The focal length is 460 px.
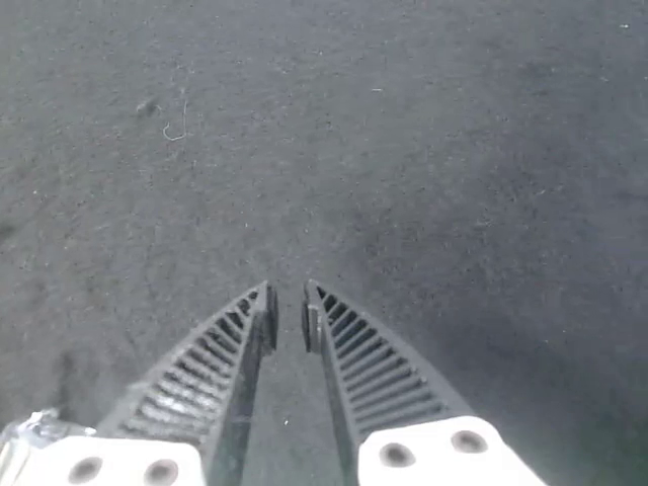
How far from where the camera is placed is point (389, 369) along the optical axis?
98 millimetres

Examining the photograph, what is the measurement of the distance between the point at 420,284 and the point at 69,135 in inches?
7.05

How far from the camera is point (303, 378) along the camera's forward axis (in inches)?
6.67

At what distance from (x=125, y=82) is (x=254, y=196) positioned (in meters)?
0.09

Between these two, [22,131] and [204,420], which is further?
[22,131]

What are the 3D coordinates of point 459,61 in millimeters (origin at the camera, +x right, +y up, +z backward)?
(58, 72, -190)

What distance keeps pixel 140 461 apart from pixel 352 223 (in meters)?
0.12

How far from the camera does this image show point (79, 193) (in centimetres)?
21.2

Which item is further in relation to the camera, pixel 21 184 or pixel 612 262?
pixel 21 184

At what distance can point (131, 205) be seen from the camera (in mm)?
205

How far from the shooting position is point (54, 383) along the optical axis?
0.621 ft

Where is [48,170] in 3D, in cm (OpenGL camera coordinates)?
(-12.8, 3.2, -21.9)

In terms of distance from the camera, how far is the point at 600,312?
0.15 metres

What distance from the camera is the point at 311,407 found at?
0.545 feet

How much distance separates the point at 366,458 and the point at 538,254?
0.12 m

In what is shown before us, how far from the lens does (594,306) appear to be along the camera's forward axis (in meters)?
0.15

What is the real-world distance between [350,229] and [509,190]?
6.1 centimetres

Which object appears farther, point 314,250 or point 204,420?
point 314,250

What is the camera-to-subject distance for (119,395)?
0.594ft

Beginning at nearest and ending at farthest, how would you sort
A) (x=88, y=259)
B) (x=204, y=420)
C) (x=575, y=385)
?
(x=204, y=420) < (x=575, y=385) < (x=88, y=259)

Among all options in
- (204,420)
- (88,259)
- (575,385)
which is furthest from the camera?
(88,259)

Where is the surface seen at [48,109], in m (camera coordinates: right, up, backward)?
(-0.134, 0.063, -0.229)
